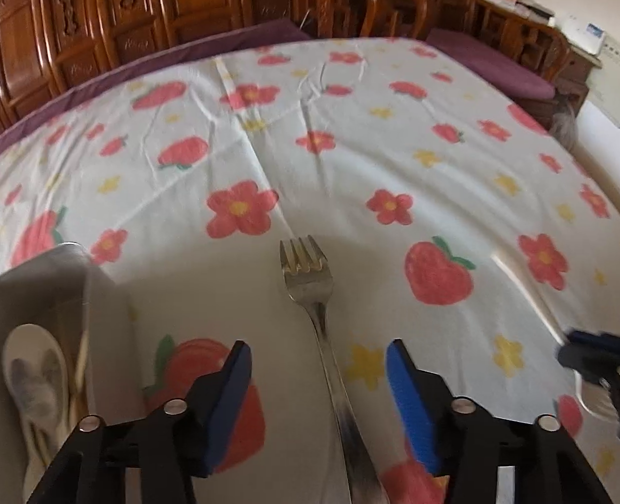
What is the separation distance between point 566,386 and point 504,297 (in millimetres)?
83

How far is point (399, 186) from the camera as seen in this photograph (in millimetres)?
234

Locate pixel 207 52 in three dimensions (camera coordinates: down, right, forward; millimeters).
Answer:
(-564, -291, 700)

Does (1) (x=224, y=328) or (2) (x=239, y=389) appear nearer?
(2) (x=239, y=389)

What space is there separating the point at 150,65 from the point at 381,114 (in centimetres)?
78.7

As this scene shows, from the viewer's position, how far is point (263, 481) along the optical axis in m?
0.12

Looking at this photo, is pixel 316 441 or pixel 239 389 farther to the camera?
pixel 316 441

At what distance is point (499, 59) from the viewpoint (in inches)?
30.37

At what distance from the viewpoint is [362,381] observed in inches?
5.95

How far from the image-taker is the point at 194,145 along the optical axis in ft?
0.87

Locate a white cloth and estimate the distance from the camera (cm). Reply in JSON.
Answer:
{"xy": [320, 144], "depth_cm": 26.2}

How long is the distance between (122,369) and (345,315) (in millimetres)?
128

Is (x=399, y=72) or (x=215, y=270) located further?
(x=399, y=72)

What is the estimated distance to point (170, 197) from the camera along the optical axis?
0.23m

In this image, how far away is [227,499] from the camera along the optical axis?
0.11 meters

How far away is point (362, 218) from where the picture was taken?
214 mm

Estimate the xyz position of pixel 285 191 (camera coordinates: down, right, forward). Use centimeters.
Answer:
(-4.6, -1.8, 22.8)

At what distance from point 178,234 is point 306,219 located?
0.09m
